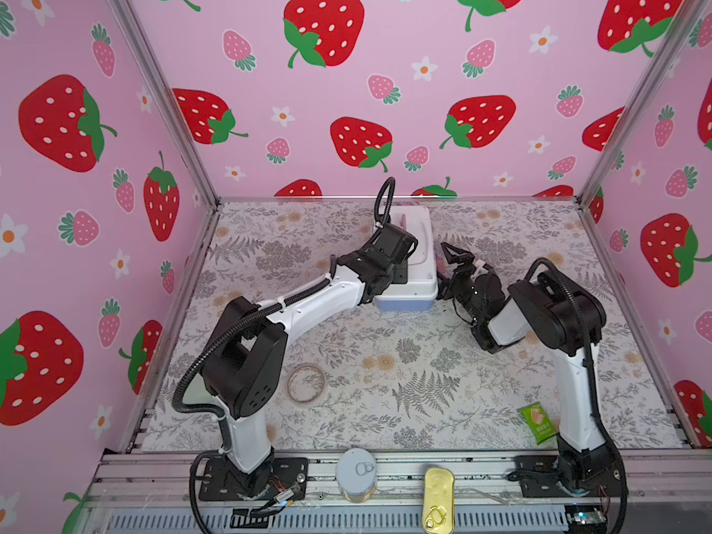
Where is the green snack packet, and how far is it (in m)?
(541, 429), 0.801 m
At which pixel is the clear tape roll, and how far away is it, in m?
(305, 382), 0.882 m
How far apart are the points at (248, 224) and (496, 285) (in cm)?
74.9
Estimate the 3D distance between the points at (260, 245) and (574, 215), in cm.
95.5
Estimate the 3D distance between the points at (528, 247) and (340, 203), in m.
0.579
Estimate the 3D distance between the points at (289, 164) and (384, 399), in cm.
71.5
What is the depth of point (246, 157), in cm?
116.0
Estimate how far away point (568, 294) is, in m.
0.555
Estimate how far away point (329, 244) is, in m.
1.135
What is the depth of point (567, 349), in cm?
60.0
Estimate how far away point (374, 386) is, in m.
0.874
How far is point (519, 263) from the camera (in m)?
1.089
